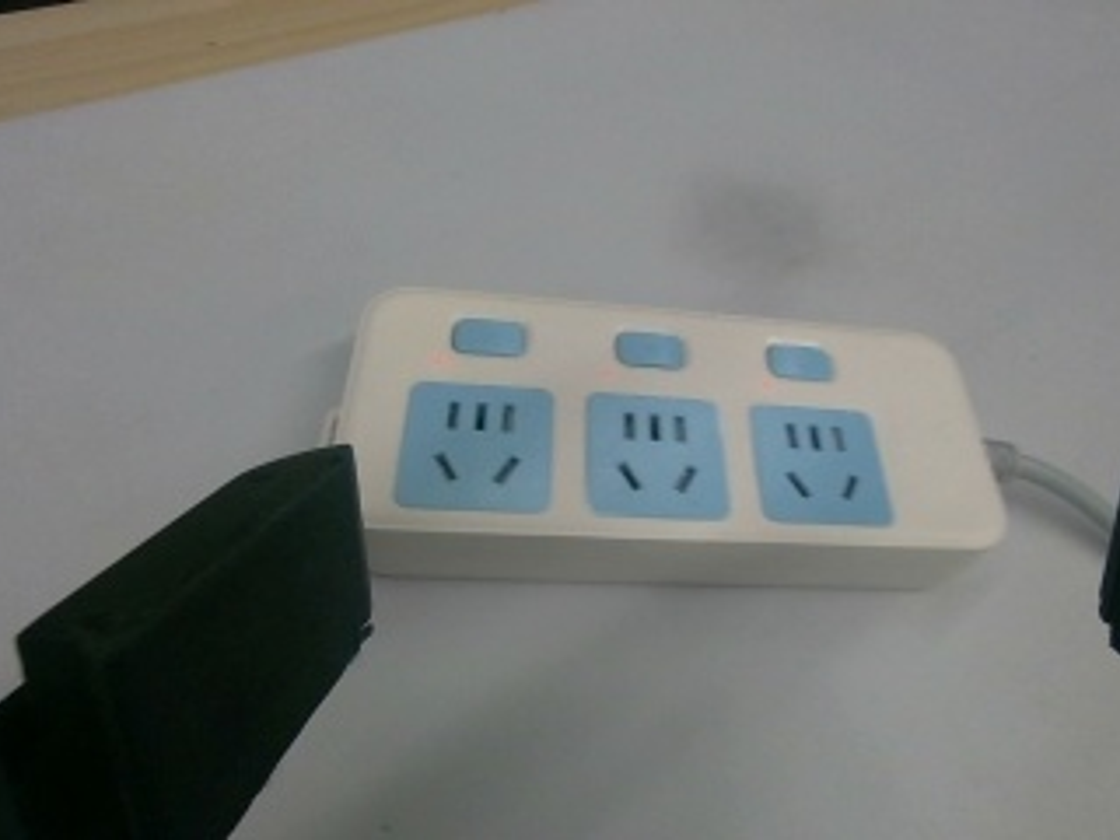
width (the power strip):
0.07 meters
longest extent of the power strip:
0.16 meters
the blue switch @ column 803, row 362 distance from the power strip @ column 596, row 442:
0.06 meters
